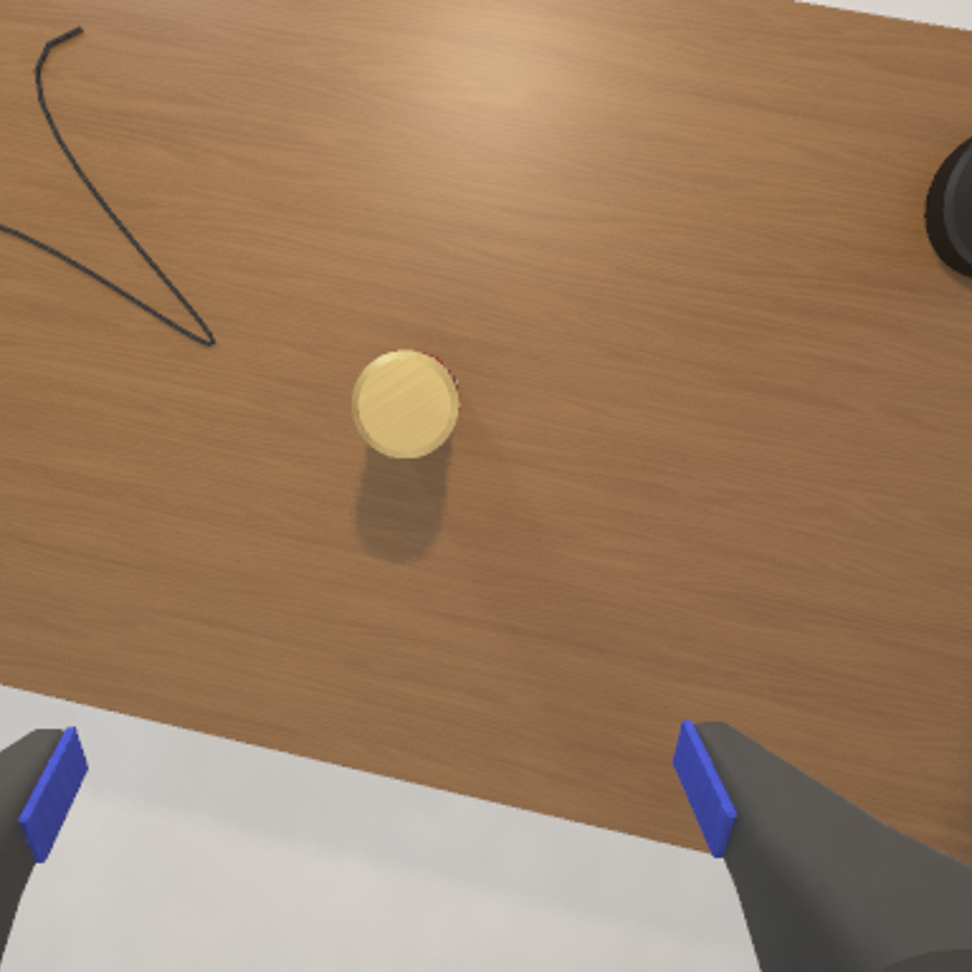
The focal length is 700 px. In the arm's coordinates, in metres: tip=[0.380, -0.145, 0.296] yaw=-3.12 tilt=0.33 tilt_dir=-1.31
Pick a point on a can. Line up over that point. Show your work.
Can: pixel (406, 403)
Going straight down, the gripper lands at: (436, 452)
Gap right in the picture ≈ -0.011 m
Gap up in the picture ≈ 0.041 m
Picture right, in the arm's axes = (cos(yaw), sin(yaw)) = (cos(-3.12), sin(-3.12)) = (-1.000, -0.022)
Picture up, in the arm's axes = (-sin(yaw), cos(yaw)) = (0.022, -1.000)
Move = gap right × picture right + gap up × picture up = -0.011 × (-1.000, -0.022) + 0.041 × (0.022, -1.000) = (0.012, -0.041) m
Target = tip + move = (0.380, -0.145) + (0.012, -0.041) = (0.392, -0.186) m
Length of the move = √(0.012² + (-0.041)²) = 0.043 m
Lined up already (within 0.02 m)? 0.043 ≥ 0.02, so no
